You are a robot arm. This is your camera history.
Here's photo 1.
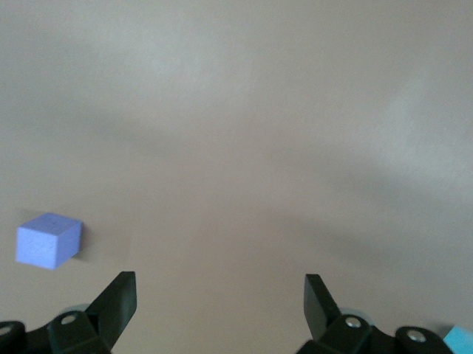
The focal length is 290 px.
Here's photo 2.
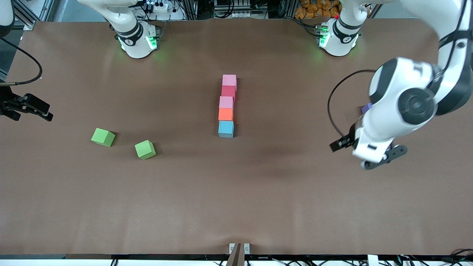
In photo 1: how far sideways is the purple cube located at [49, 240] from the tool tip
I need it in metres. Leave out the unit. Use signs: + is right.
-0.273
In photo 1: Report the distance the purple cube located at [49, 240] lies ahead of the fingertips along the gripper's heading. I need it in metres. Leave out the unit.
0.255
